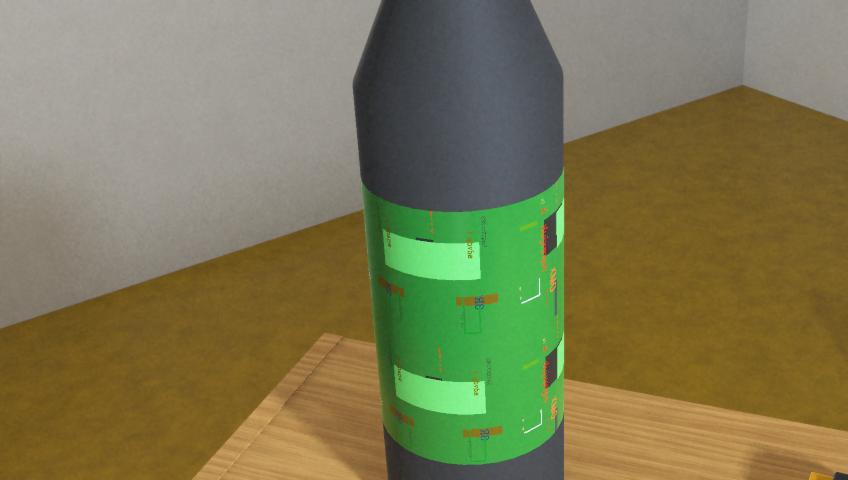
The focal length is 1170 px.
The z-distance from the camera to the surface at x=542, y=382 is 1.5 feet.
The z-distance from the camera to the surface at x=732, y=403 is 9.5 feet.
The z-distance from the camera to the surface at x=432, y=289 is 1.4 feet.
